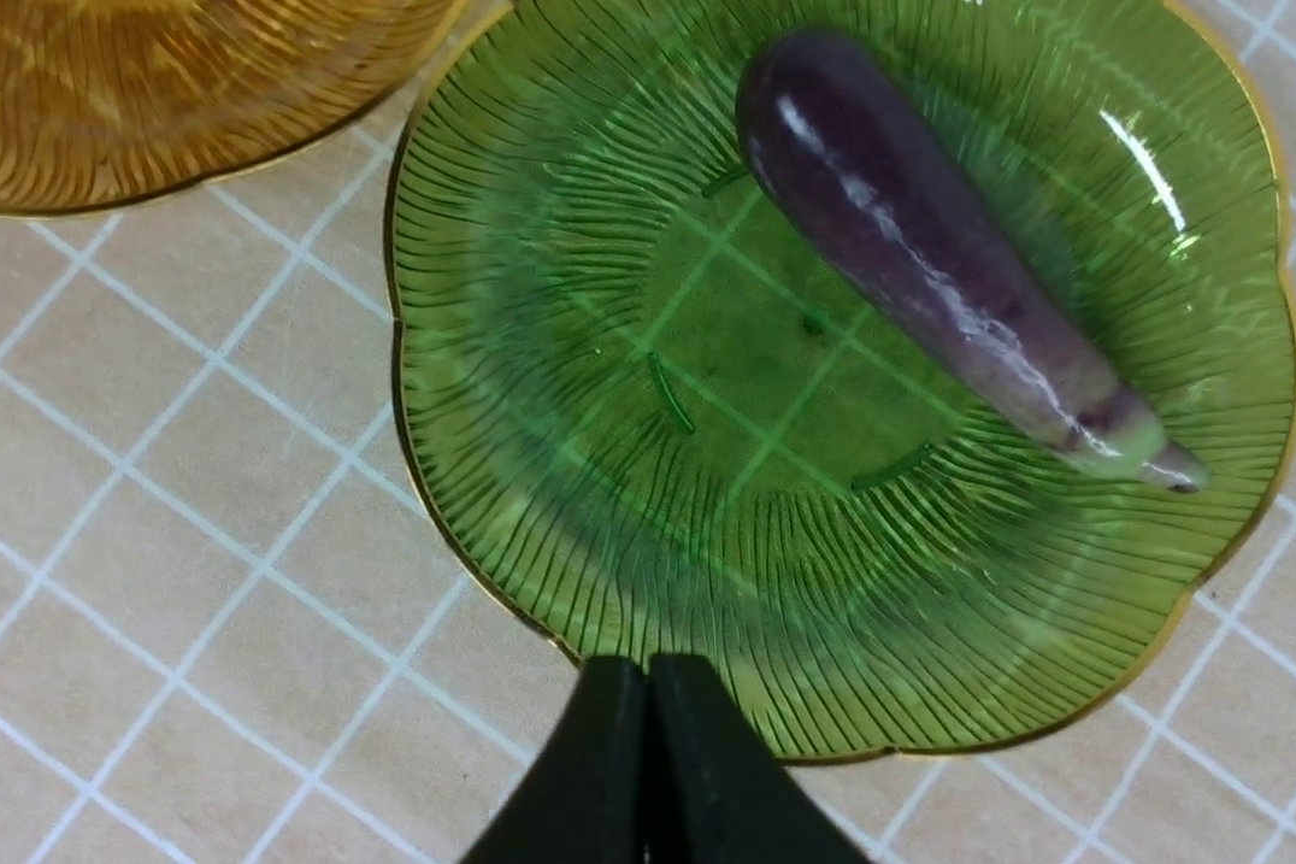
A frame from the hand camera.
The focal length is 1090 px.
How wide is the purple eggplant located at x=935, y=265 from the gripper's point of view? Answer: I'd say 4 centimetres.
